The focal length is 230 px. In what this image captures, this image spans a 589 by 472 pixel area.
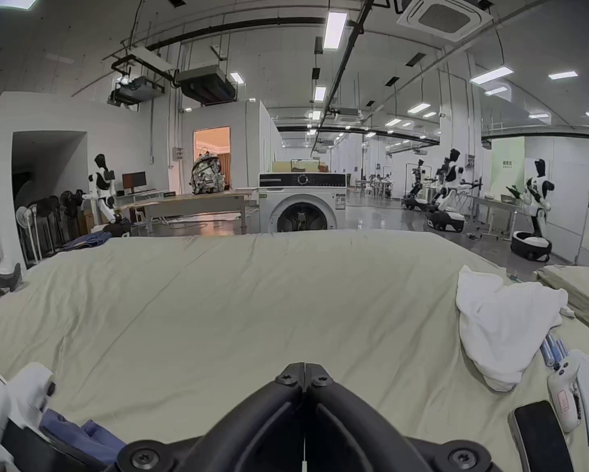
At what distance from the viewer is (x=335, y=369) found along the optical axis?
0.274 meters

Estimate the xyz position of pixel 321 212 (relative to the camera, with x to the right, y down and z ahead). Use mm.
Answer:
(185, -164, 1565)

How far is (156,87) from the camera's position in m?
4.462

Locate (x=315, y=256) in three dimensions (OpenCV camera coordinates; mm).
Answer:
(64, 61, 699)

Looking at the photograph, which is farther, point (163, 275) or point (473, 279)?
point (163, 275)

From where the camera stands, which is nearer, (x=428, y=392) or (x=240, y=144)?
(x=428, y=392)

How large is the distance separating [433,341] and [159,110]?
7191 millimetres

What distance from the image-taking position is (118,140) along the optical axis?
4.283 m

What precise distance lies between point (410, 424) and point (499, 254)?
3.640 meters

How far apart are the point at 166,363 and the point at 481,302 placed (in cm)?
60.7

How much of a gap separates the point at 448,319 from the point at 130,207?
172.3cm

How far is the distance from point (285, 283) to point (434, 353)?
1.154 ft

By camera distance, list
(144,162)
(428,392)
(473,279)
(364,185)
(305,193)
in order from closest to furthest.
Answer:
(428,392) → (473,279) → (305,193) → (144,162) → (364,185)

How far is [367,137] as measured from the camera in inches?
275.62

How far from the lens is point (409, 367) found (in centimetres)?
26.0

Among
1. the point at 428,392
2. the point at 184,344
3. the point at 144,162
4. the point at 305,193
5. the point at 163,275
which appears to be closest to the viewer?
the point at 428,392

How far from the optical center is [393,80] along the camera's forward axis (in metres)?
6.976

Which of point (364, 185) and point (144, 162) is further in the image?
point (364, 185)

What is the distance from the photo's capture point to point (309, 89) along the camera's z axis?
7.309m

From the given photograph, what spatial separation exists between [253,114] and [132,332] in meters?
6.663

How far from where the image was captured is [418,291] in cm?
46.4

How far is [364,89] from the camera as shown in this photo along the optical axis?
7294 millimetres

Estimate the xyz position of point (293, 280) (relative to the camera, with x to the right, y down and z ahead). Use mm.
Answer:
(-4, 107, 542)
